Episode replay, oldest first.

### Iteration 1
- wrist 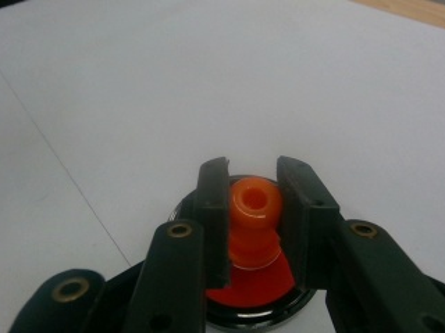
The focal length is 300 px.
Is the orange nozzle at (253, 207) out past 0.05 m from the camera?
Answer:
Yes.
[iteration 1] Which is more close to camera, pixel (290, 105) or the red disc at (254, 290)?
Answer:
red disc at (254, 290)

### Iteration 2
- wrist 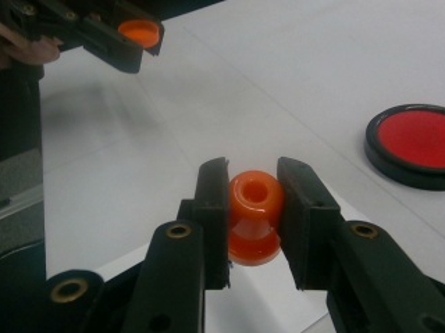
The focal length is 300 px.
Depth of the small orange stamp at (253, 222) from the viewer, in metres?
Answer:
0.083
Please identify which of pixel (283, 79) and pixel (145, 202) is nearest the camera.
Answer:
pixel (145, 202)
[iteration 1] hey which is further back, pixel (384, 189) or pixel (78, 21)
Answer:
pixel (78, 21)
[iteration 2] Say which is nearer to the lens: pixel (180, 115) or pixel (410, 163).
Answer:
pixel (410, 163)

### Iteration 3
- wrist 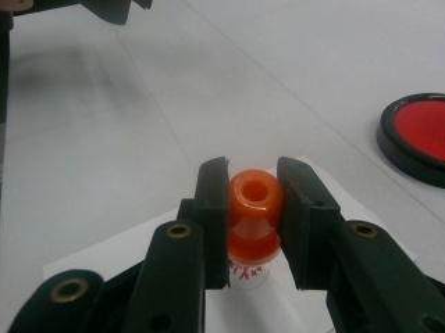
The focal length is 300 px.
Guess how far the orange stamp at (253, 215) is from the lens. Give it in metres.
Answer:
0.081
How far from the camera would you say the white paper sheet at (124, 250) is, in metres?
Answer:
0.146
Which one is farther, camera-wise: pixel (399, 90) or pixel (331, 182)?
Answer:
pixel (399, 90)

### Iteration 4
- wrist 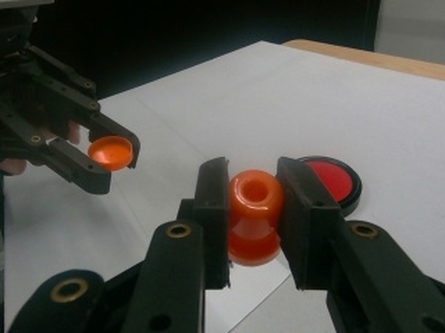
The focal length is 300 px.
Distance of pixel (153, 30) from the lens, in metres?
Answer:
0.594
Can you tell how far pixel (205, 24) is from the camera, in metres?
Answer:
0.676
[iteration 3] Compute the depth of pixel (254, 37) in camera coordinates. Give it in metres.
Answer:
0.288
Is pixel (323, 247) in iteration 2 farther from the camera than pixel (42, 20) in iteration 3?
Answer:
No.
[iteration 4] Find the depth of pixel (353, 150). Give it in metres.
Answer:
0.290
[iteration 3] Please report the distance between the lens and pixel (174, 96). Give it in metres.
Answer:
0.232
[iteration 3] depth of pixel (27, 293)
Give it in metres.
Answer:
0.136
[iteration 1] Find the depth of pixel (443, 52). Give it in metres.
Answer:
0.229
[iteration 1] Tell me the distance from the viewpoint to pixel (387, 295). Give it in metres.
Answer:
0.049
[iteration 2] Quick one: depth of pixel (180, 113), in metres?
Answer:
0.274
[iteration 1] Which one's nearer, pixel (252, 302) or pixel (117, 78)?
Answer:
pixel (252, 302)
